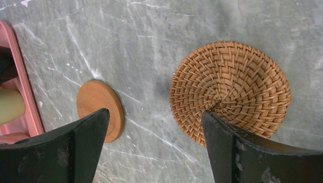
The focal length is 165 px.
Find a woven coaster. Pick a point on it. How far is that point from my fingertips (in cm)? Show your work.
Where the fingertips would meet: at (154, 111), depth ≈ 14.9 cm
Woven coaster: at (228, 84), depth ≈ 13.6 cm
Forward = object depth − fingertip depth = 13.6 − 14.9 = -1.3 cm
Right of the fingertips ≈ 6.2 cm
Down from the fingertips ≈ -2.4 cm
Distance = √(forward² + right² + down²) = √((-1.3)² + 6.2² + (-2.4)²) = 6.8 cm
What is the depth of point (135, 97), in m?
0.197
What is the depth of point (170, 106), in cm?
16.9
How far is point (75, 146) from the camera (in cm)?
9.2
